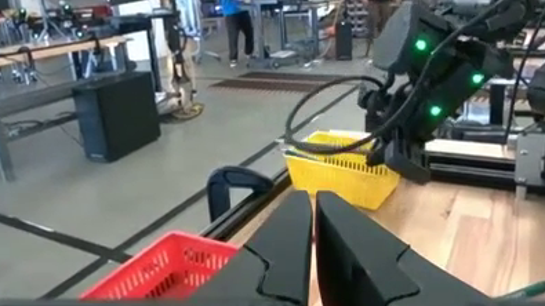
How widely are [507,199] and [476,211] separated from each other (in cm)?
5.8

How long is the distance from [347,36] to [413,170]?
497.0cm

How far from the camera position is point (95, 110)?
10.289 feet

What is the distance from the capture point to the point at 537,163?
0.61 m

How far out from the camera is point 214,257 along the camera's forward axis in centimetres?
43.7

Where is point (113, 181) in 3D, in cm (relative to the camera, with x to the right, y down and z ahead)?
(-102.2, 18.0, 290.2)

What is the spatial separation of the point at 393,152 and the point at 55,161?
3.30m

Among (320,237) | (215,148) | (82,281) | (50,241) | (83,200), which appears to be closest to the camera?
(320,237)

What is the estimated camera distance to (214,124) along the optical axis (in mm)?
3882

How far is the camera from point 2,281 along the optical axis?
1954mm

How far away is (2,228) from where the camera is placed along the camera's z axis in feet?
7.95

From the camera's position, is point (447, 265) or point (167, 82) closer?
point (447, 265)

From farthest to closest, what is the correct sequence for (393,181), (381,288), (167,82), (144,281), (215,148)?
(167,82)
(215,148)
(393,181)
(144,281)
(381,288)

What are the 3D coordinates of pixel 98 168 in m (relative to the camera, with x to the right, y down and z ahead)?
(-1.210, 0.108, 3.130)

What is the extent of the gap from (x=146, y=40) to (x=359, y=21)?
2.52m

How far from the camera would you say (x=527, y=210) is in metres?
0.55

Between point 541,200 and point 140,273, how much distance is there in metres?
0.50

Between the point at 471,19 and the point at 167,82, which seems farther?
the point at 167,82

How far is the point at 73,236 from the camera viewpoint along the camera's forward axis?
7.501ft

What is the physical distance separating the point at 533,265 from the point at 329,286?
455 millimetres

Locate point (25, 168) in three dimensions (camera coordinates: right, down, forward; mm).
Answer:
(-1781, 112, 3236)

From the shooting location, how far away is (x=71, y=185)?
2908 millimetres

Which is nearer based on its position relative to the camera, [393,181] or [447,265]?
[447,265]
